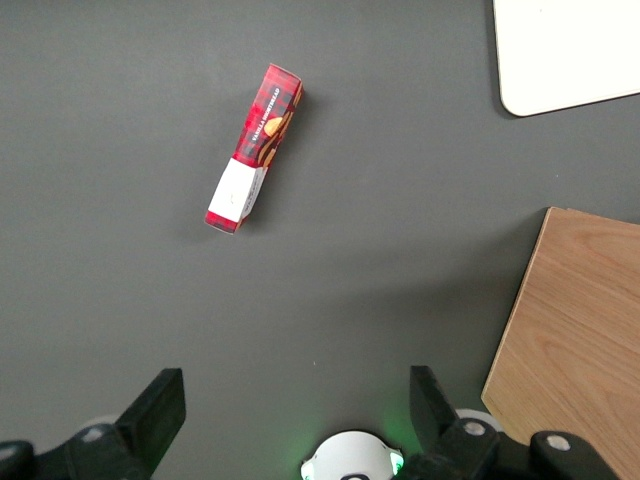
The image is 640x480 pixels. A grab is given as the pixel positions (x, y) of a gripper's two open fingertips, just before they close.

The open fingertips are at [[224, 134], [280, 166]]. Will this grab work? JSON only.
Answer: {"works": true}

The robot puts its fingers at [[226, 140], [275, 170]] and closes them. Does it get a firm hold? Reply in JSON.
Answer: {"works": true}

